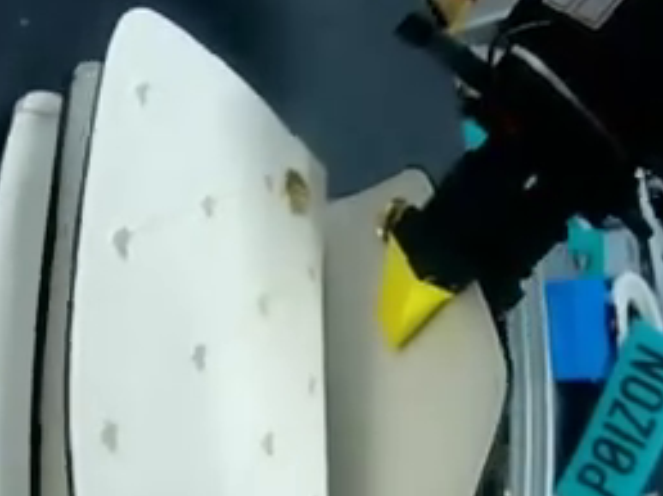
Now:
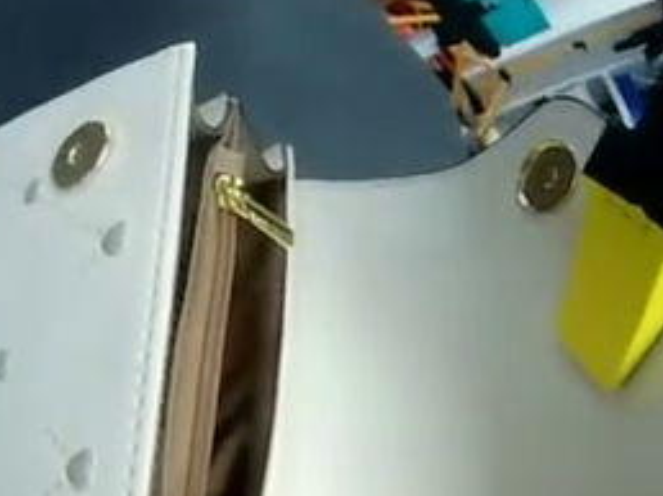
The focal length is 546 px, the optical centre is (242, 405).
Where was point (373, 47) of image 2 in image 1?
out of view
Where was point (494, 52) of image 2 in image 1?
out of view
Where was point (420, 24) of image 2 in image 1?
out of view
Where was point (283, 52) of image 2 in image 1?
out of view
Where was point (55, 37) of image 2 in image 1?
out of view
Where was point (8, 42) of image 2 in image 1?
out of view
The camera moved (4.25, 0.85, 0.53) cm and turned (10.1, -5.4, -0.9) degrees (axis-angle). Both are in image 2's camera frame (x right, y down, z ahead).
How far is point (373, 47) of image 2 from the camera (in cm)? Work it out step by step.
In image 1: out of view, so can't triangulate
Depth ≈ 48.8 cm
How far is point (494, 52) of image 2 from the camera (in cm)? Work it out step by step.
In image 1: out of view, so can't triangulate
Depth ≈ 108.1 cm
